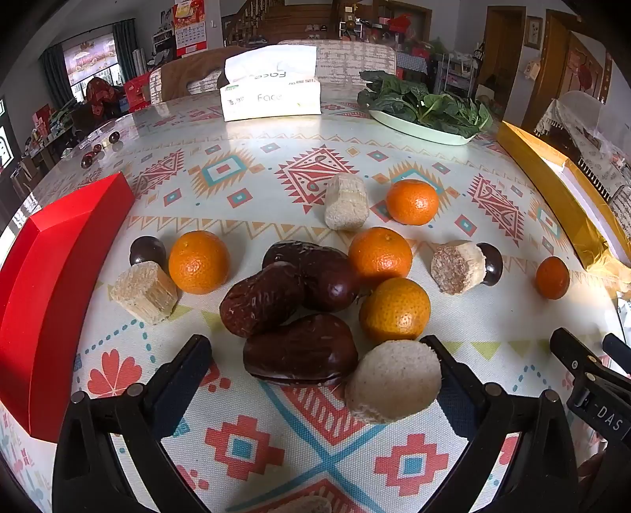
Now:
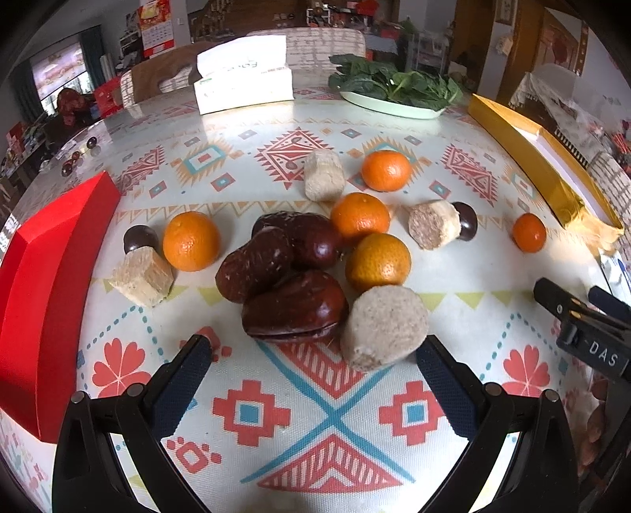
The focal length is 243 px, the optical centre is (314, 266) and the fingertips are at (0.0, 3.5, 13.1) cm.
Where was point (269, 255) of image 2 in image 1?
[278, 294]
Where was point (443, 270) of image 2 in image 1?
[462, 317]
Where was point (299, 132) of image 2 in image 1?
[324, 150]
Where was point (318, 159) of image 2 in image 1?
[341, 184]
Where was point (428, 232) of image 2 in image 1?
[451, 276]
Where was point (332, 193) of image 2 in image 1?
[353, 222]
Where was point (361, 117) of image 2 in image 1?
[390, 139]
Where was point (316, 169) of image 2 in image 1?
[339, 196]
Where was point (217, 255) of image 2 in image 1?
[225, 278]
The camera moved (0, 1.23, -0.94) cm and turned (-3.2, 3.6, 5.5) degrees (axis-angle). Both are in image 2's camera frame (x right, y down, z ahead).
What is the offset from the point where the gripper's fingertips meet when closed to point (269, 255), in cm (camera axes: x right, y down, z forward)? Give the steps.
In image 1: (278, 294)
Lens distortion: small
Corrected for the turn = (278, 294) rotated by (3.2, -3.6, -5.5) degrees = (265, 285)
Parallax in y = 285 - 255 = 30 px
Pixels from centre = 285 - 266 = 19 px
Depth = (focal length * move down - pixels from centre * move ahead) / parallax = (243 * 1.23 - 19 * (-0.94)) / 30 = (298.89 - (-17.86)) / 30 = 316.75 / 30 = 10.6 cm
Right of the camera = (x - centre x) * depth / focal length = (269 - 314) * 10.6 / 243 = -2.0 cm
Down from the camera = (y - centre y) * depth / focal length = (255 - 266) * 10.6 / 243 = -0.5 cm
From the fingertips = (right, down, depth) - fingertips = (-2.0, -0.5, 10.6) - (0.0, 3.5, 13.1) = (-2.0, -4.0, -2.5) cm
Would closing now pinch that exact spot? no
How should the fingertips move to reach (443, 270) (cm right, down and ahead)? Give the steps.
In image 1: (462, 317)
Lens distortion: too large to triangulate
Depth: about 13.9 cm
Right of the camera: about 8.2 cm
Down from the camera: about 0.3 cm
From the fingertips = (right, down, depth) - fingertips = (8.2, 0.3, 13.9) - (0.0, 3.5, 13.1) = (8.2, -3.2, 0.8) cm
Would closing now pinch that exact spot? no
